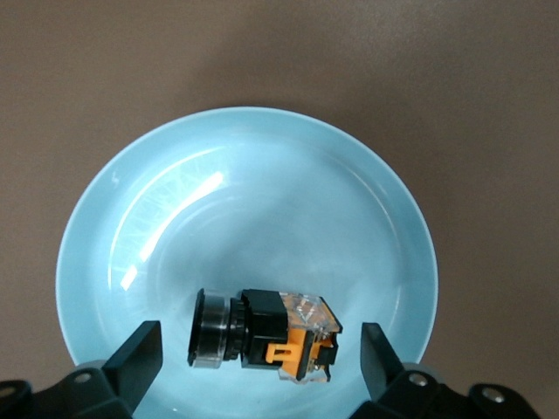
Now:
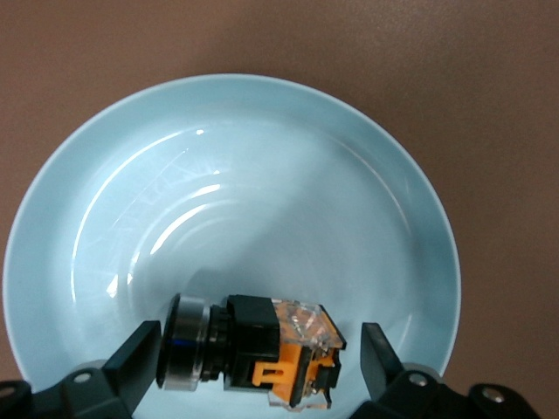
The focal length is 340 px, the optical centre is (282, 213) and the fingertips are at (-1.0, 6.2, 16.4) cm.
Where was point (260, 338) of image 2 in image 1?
[272, 324]
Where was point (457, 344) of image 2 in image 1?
[436, 323]
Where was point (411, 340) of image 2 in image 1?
[399, 321]
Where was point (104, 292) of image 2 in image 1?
[135, 285]
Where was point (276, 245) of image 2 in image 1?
[280, 242]
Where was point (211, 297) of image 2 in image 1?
[229, 291]
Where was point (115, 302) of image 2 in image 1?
[145, 293]
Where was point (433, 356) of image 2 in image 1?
[418, 333]
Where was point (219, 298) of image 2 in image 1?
[235, 292]
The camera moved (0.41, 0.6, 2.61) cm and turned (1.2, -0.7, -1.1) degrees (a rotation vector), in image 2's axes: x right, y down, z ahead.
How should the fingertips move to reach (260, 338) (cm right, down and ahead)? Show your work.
In image 1: (272, 324)
Lens distortion: small
With the camera's turn undone = (272, 324) rotated by (-1.2, 0.7, 1.1) degrees = (274, 332)
Shift in x = 274 - 260 = 14 px
Pixels from centre = 274 - 282 = -8 px
Depth = (focal length · move right - pixels from centre · move ahead) / shift = (340 · 0.41 - (-8) · 2.61) / 14 = (139.4 - (-20.88)) / 14 = 160.28 / 14 = 11.4 cm
Right of the camera = (x - centre x) · depth / focal length = (260 - 282) · 11.4 / 340 = -0.7 cm
Down from the camera = (y - centre y) · depth / focal length = (338 - 213) · 11.4 / 340 = 4.2 cm
Offset = (right, down, depth) - fingertips = (-0.7, 4.2, 11.4) - (-1.0, 6.2, 16.4) = (0.3, -2.0, -5.0) cm
Between the fingers? no
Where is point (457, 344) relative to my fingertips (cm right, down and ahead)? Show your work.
In image 1: (436, 323)
Lens distortion: small
With the camera's turn undone = (436, 323) rotated by (-1.2, 0.7, 1.1) degrees = (440, 335)
Shift in x = 440 - 457 = -17 px
Pixels from centre = 440 - 282 = 158 px
Depth = (focal length · move right - pixels from centre · move ahead) / shift = (340 · 0.41 - 158 · 2.61) / (-17) = (139.4 - 412.38) / (-17) = -272.98 / (-17) = 16.1 cm
Right of the camera = (x - centre x) · depth / focal length = (457 - 282) · 16.1 / 340 = 8.3 cm
Down from the camera = (y - centre y) · depth / focal length = (344 - 213) · 16.1 / 340 = 6.2 cm
Offset = (right, down, depth) - fingertips = (8.3, 6.2, 16.1) - (-1.0, 6.2, 16.4) = (9.3, 0.0, -0.3) cm
Between the fingers? no
